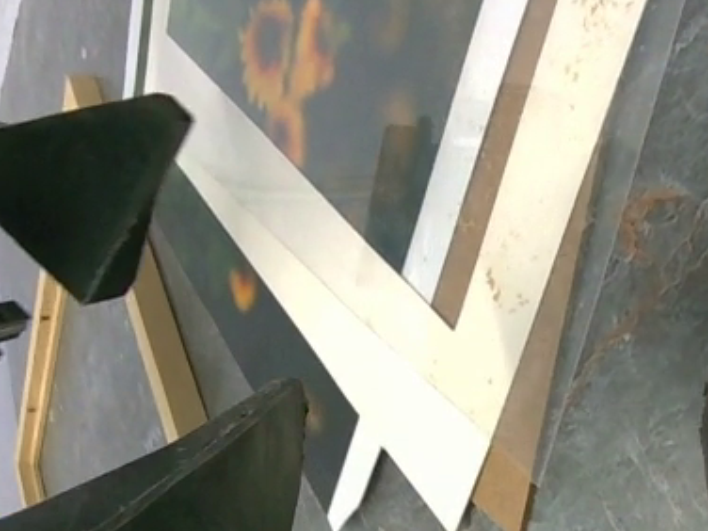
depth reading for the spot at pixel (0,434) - 95 centimeters
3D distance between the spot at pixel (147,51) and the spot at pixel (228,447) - 36 centimeters
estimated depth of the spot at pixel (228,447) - 11 centimeters
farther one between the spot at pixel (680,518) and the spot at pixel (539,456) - the spot at pixel (539,456)
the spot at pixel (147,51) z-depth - 43 centimeters
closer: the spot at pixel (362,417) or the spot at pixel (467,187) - the spot at pixel (467,187)
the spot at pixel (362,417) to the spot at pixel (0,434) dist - 80 centimeters
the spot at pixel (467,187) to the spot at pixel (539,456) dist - 7 centimeters
